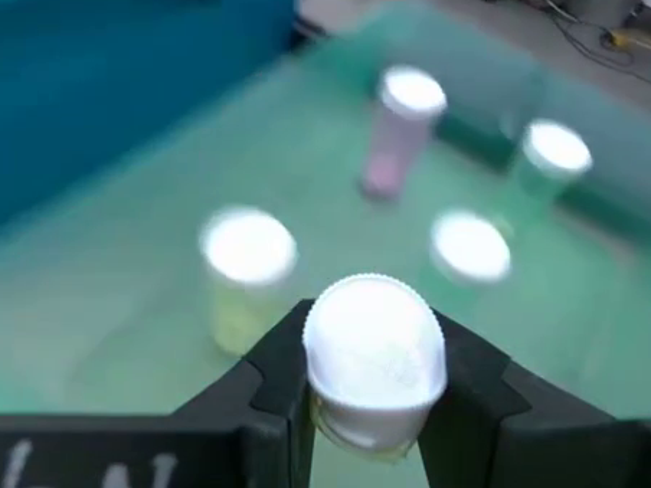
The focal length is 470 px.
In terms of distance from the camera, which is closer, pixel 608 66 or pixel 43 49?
pixel 43 49

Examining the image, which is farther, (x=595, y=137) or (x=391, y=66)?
(x=391, y=66)

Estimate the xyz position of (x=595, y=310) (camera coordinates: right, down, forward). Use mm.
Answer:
(138, 34, 242)

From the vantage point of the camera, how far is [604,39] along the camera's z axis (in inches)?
68.19

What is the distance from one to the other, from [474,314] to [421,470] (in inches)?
3.13

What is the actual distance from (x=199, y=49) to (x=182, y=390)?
0.158m

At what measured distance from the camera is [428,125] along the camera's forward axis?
219mm

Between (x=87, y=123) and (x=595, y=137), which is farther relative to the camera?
(x=595, y=137)

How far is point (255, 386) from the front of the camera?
0.220 ft

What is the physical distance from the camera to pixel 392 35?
0.863 feet

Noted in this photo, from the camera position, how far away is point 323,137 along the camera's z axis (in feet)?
0.927

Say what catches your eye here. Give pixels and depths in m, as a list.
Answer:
- pale white-capped bottle (375, 356): 0.079 m

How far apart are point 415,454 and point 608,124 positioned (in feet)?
0.593

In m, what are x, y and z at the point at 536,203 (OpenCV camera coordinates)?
(0.100, -0.019, 0.226)

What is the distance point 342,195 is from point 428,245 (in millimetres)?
54

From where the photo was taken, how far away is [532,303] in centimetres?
23.7

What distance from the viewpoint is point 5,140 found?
0.160 m

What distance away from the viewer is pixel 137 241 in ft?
0.704
